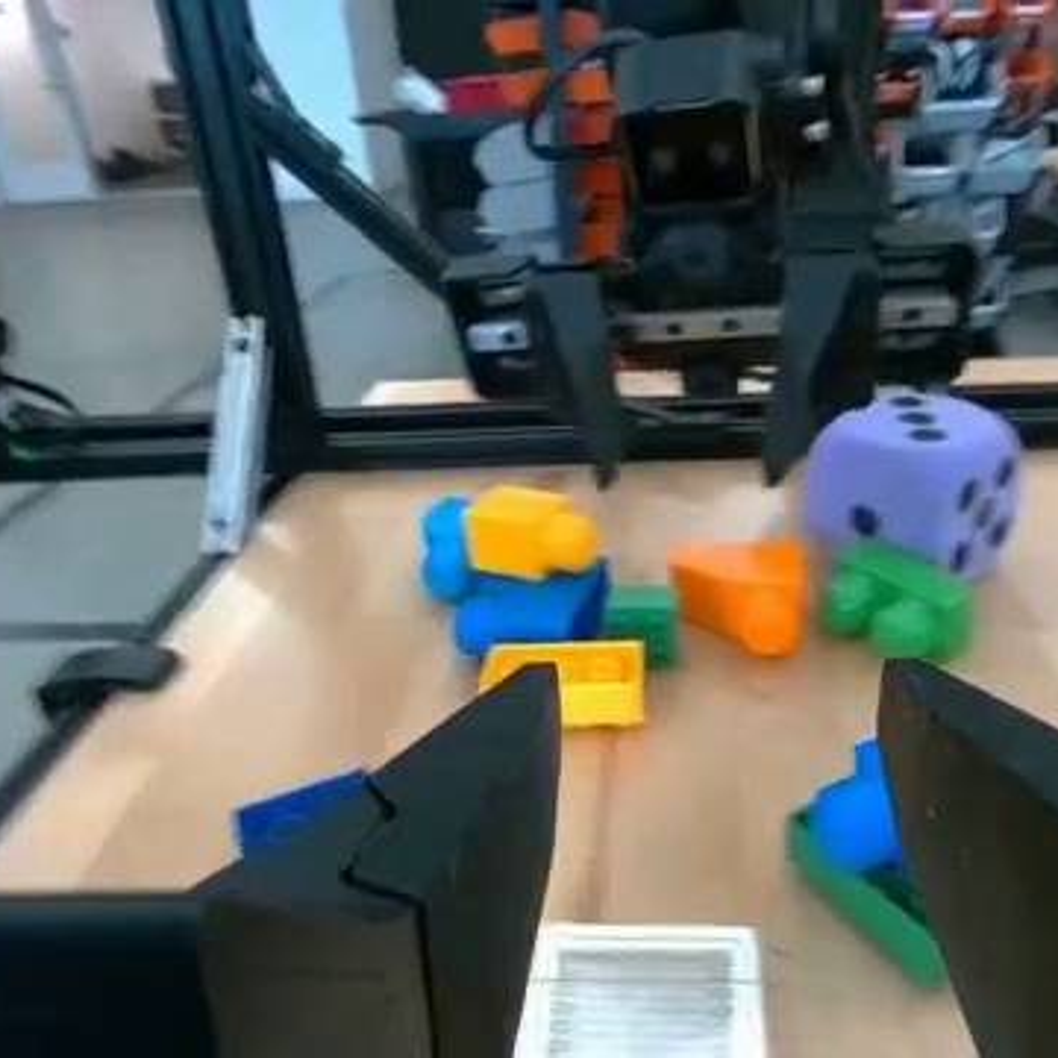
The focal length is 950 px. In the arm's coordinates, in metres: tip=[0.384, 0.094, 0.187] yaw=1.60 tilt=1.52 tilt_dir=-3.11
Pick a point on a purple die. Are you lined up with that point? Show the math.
Purple die: at (915, 486)
Spot straight below the gripper: below the picture
Offset right in the picture ~ 0.113 m
Offset up in the picture ~ 0.315 m
Picture right, in the arm's axes = (cos(yaw), sin(yaw)) = (cos(1.60), sin(1.60)) = (-0.029, 1.000)
Picture up, in the arm's axes = (-sin(yaw), cos(yaw)) = (-1.000, -0.029)
Move = offset right * picture right + offset up * picture up = 0.113 * (-0.029, 1.000) + 0.315 * (-1.000, -0.029) = (-0.318, 0.104) m
Goal = tip + move = (0.384, 0.094) + (-0.318, 0.104) = (0.066, 0.198) m
Distance to move = sqrt((-0.318)**2 + 0.104**2) = 0.335 m
Lined up (within 0.02 m)? 0.335 >= 0.02, so no
